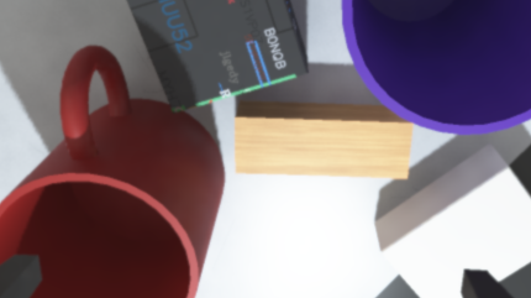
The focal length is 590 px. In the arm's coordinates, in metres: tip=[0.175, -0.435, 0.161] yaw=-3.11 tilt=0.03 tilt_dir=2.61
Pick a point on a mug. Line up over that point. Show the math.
Mug: pixel (108, 230)
Going straight down, the gripper lands at: (279, 61)
Gap right in the picture ~ -0.091 m
Gap up in the picture ~ -0.102 m
Picture right, in the arm's axes = (cos(yaw), sin(yaw)) = (cos(-3.11), sin(-3.11)) = (-1.000, -0.032)
Picture up, in the arm's axes = (-sin(yaw), cos(yaw)) = (0.032, -1.000)
Move = gap right * picture right + gap up * picture up = -0.091 * (-1.000, -0.032) + (-0.102) * (0.032, -1.000) = (0.088, 0.105) m
Target = tip + move = (0.175, -0.435) + (0.088, 0.105) = (0.263, -0.330) m
Length of the move = sqrt(0.088**2 + 0.105**2) = 0.137 m
Lined up before the move (within 0.02 m)? 0.137 >= 0.02, so no
